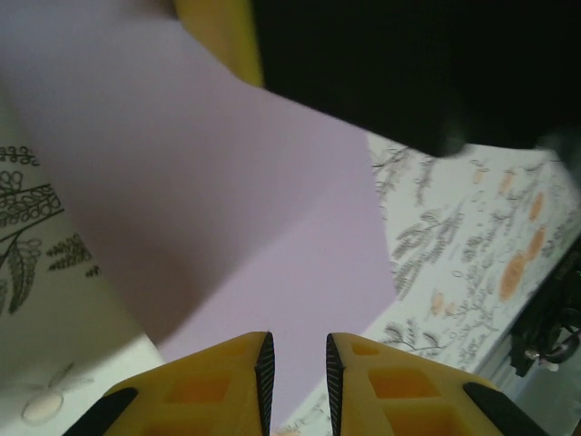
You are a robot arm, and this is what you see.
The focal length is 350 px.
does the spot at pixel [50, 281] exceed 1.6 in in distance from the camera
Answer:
Yes
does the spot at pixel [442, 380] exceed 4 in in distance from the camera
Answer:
No
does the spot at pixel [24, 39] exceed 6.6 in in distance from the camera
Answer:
No
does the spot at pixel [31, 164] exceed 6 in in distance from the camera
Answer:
No
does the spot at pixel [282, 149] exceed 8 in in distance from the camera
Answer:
No
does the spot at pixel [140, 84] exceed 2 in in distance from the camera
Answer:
Yes
